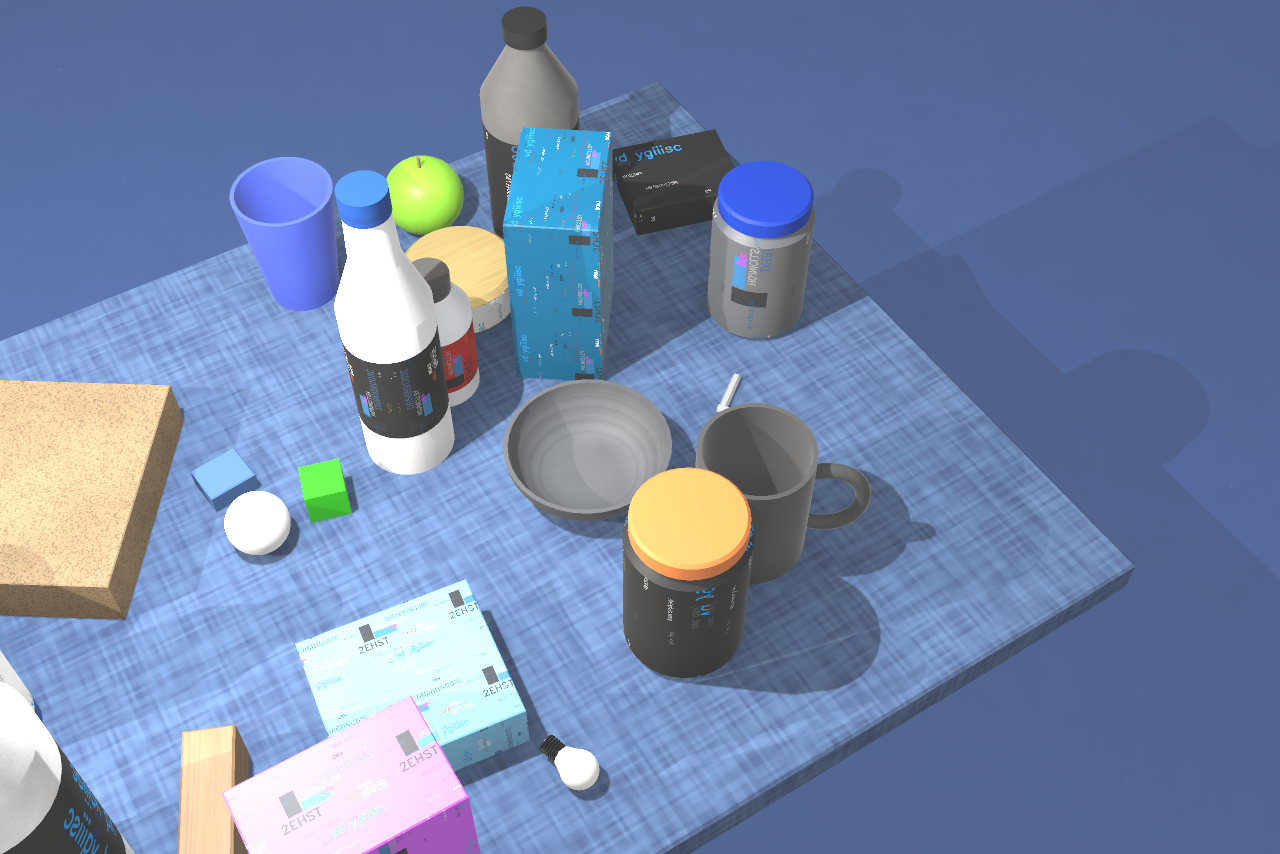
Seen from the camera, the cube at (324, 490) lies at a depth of 0.926 metres.
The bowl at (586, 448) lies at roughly 0.977 metres from the camera.
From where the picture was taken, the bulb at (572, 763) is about 0.815 metres away.
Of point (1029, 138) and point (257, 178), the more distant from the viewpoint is point (1029, 138).
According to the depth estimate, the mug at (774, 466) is 0.927 metres from the camera.
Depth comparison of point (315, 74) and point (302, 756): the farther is point (315, 74).
